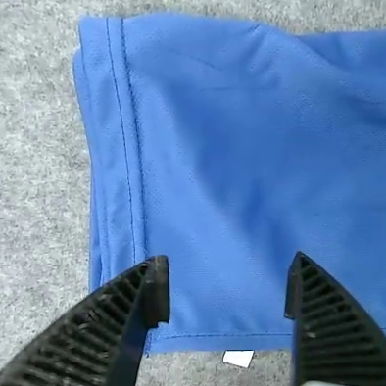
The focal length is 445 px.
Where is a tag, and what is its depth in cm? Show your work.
Position in the image: (237, 359)
Endpoints: (223, 359), (251, 359)
Size in the image = 251 - 223 = 28 px
Physical size ≈ 1.4 cm
Distance = focal length · physical size / size in the image = 445 · 1.4 / 28 = 22.2 cm
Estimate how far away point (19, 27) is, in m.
0.196
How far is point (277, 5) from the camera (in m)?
0.202
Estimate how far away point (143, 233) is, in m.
0.207
